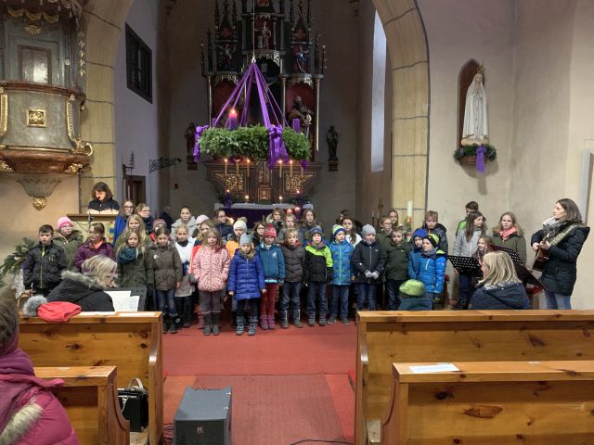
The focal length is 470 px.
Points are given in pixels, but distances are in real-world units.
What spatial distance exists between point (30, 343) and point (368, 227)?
4123 mm

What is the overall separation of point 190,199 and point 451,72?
802 cm

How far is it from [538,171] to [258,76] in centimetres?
433

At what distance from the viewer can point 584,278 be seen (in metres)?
6.04

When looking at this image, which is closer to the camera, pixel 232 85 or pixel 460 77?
pixel 460 77

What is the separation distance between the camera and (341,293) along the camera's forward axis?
239 inches

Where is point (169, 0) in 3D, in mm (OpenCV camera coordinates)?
(-3433, -5979, 12633)

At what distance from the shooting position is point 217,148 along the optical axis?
523cm

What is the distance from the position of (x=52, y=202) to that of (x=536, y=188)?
7.39 meters

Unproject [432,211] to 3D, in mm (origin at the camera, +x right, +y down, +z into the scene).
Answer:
(1981, -157, 6891)

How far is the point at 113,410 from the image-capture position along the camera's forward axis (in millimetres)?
2133

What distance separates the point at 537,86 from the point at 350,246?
3832 mm

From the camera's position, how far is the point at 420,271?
5816 millimetres

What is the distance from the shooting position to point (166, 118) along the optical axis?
12.7 m

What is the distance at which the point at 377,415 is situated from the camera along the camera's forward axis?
2.93m

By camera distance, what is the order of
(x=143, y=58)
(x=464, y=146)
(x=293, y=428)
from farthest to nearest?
1. (x=143, y=58)
2. (x=464, y=146)
3. (x=293, y=428)

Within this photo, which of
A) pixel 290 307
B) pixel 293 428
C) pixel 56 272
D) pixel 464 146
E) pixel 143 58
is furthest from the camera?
pixel 143 58

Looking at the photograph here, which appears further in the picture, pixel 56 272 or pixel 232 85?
pixel 232 85

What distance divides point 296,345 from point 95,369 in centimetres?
323

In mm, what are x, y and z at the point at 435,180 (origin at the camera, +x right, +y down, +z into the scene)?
(2336, -711, 7906)

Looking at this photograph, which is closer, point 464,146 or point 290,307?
point 290,307

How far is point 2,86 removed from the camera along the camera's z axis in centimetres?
640

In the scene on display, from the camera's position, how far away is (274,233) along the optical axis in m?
5.73
